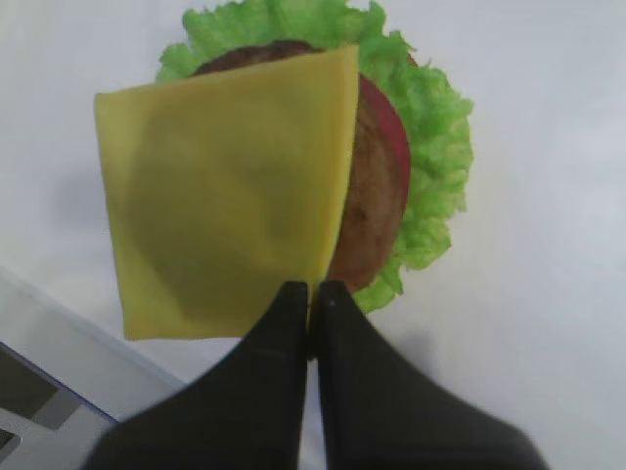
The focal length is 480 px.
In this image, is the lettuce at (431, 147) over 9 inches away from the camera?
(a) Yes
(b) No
(b)
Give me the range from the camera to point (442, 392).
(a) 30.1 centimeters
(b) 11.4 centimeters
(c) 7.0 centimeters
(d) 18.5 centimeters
(c)
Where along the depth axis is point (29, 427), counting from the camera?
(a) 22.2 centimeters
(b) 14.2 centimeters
(a)
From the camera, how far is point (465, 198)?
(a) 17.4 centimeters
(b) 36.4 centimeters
(a)
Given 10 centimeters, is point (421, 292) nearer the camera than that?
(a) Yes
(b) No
(b)
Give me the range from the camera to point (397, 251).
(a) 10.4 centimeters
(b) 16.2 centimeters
(b)
